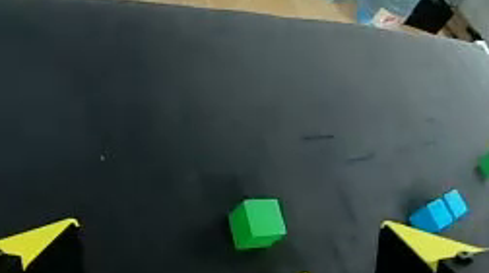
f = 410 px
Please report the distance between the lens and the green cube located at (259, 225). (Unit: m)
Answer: 0.284 m
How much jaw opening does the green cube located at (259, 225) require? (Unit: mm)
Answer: 41 mm
